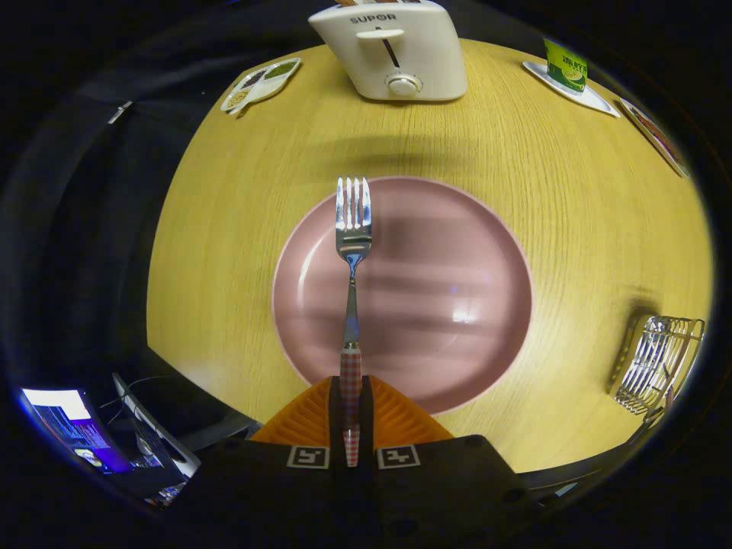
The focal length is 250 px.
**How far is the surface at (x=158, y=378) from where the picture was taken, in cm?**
54.8

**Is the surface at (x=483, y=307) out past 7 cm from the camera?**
Yes.

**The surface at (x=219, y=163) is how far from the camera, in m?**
0.297

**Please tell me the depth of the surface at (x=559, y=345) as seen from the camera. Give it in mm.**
149

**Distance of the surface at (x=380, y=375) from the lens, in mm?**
191

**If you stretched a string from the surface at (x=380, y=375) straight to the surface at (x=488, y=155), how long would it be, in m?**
0.244

